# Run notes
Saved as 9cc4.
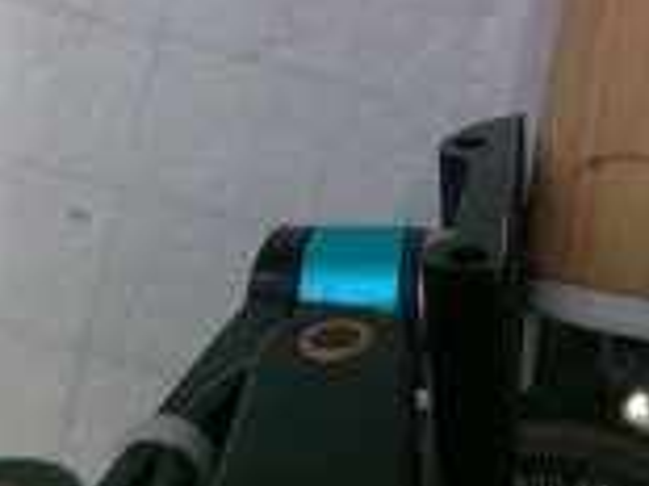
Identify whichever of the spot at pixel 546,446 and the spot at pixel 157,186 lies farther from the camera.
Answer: spot at pixel 157,186
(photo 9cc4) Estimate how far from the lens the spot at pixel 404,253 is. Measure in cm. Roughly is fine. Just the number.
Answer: 7
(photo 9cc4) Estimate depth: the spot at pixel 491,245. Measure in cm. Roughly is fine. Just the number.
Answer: 7
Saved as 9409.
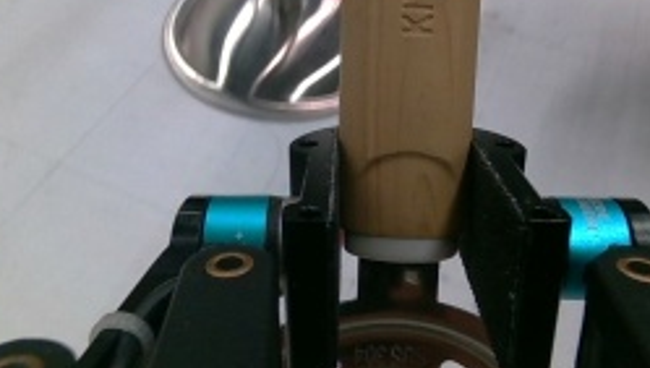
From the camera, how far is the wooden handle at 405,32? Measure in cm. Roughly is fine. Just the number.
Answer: 8
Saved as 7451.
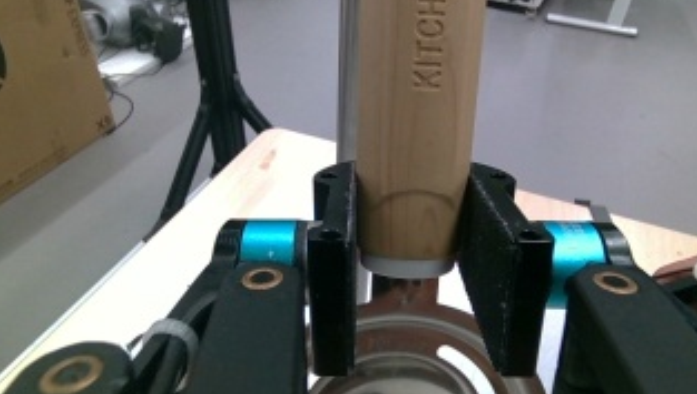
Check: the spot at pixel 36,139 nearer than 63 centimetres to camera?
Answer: No.
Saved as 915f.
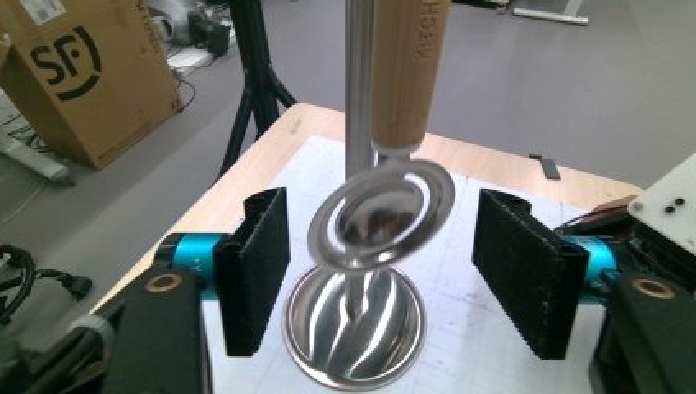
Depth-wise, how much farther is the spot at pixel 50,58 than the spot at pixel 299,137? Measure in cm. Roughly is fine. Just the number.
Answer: 55
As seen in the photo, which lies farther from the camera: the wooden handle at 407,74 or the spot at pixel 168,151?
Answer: spot at pixel 168,151
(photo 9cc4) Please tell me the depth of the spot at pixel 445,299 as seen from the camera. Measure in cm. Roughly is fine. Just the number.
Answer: 7
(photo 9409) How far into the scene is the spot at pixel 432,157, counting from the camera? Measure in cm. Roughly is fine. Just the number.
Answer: 8
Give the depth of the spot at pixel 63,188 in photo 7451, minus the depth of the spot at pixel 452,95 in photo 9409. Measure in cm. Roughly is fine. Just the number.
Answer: 140
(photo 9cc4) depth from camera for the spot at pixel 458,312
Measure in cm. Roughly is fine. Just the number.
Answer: 7
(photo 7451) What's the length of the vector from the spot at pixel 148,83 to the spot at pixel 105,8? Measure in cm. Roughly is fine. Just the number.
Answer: 37
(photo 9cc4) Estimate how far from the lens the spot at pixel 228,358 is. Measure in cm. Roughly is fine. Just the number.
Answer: 7
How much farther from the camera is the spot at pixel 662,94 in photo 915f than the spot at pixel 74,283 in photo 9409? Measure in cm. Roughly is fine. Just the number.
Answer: 159
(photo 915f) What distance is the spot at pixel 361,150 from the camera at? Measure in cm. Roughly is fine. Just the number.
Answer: 21
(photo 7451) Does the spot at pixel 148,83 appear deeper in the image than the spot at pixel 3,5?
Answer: Yes.
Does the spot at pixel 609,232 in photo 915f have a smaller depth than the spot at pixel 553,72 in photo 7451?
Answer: Yes.
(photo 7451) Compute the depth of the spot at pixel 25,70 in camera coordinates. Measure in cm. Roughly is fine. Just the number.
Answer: 136
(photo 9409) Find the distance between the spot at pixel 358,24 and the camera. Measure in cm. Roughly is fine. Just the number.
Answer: 8
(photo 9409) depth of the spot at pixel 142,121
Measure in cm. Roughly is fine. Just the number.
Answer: 30
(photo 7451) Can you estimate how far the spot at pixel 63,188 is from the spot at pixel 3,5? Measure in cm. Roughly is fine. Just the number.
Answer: 53
